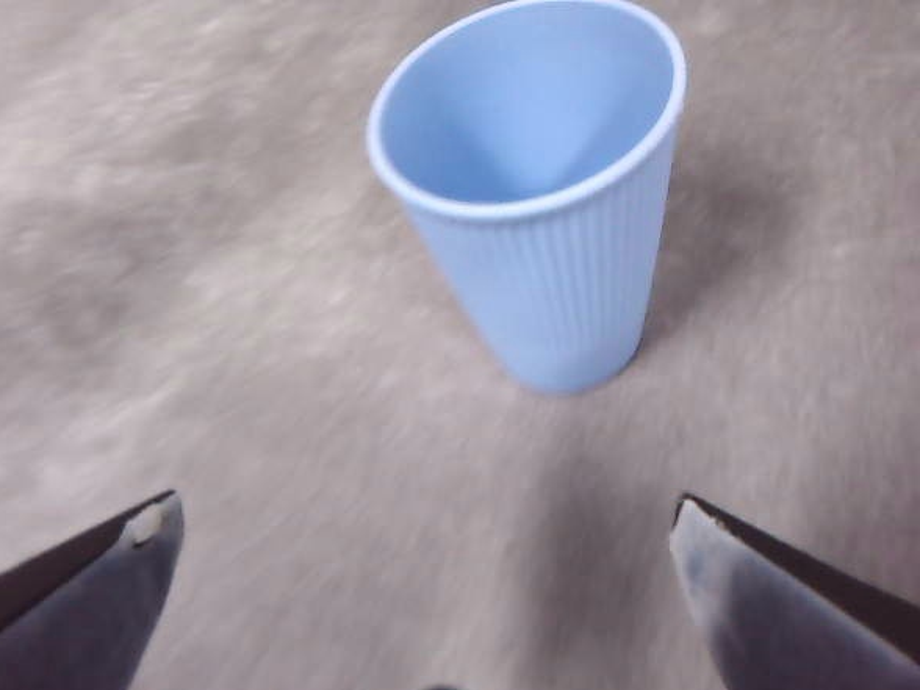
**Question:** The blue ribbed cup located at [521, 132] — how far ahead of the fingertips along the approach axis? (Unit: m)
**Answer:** About 0.126m

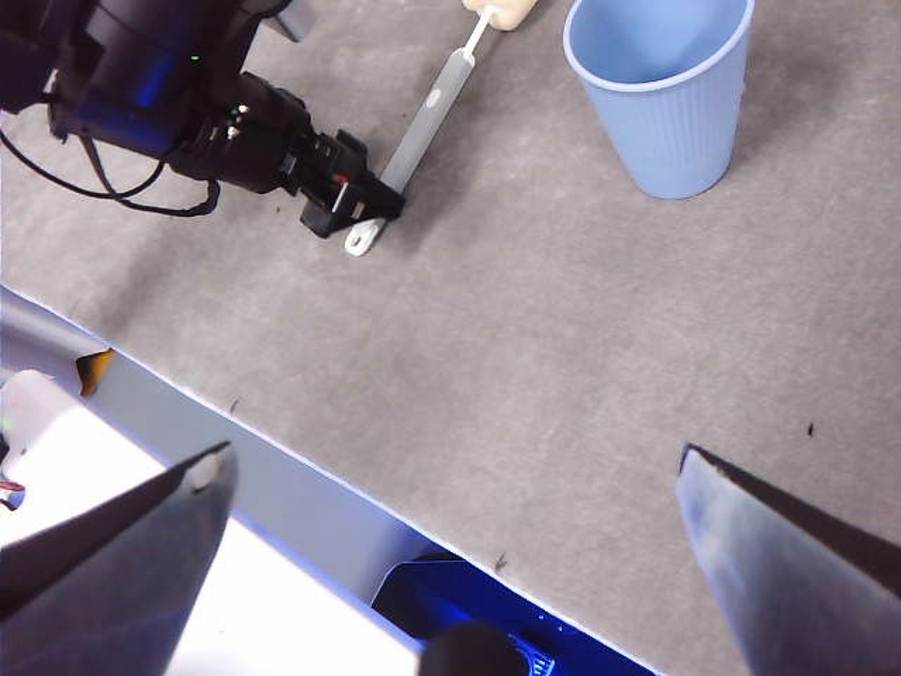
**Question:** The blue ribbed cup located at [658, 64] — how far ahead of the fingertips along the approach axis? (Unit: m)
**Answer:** About 0.256m

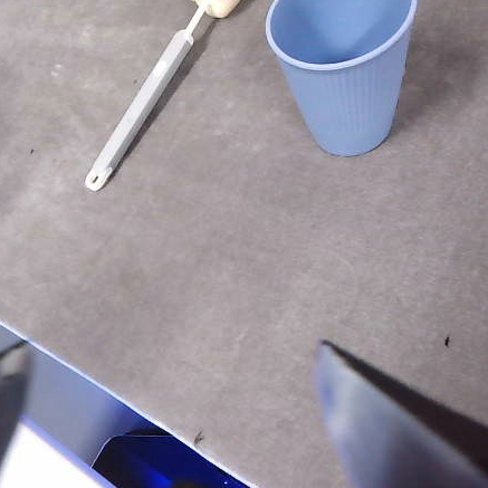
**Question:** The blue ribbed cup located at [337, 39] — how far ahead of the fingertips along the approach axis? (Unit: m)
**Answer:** About 0.253m

